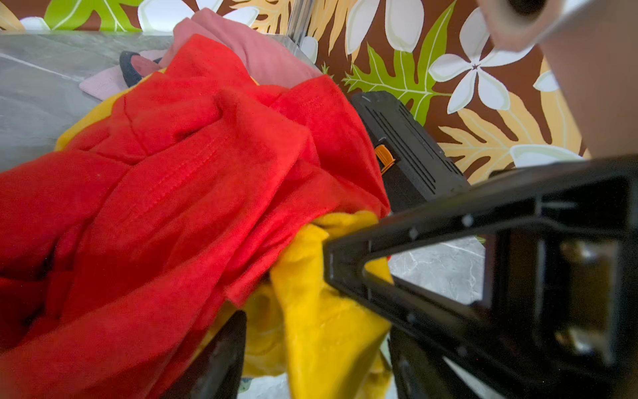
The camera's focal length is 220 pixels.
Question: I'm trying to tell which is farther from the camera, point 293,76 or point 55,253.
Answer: Point 293,76.

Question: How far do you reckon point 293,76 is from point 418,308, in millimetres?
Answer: 335 millimeters.

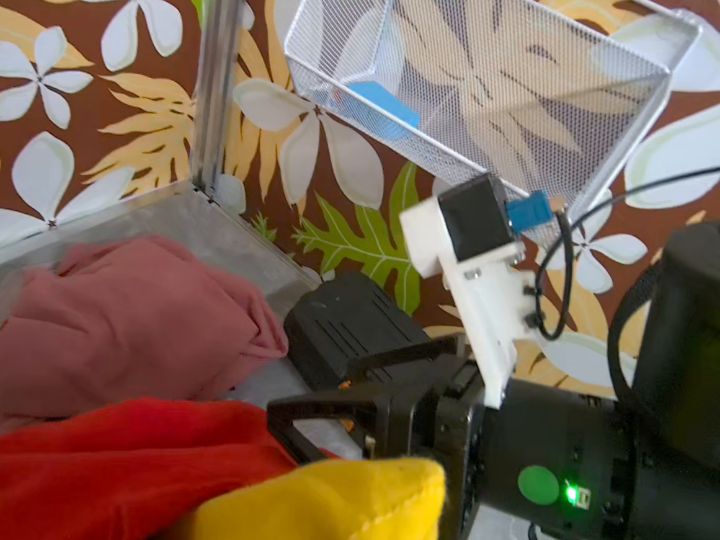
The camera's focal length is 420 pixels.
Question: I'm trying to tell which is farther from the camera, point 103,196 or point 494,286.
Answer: Point 103,196.

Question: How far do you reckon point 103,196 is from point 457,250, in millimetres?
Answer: 541 millimeters.

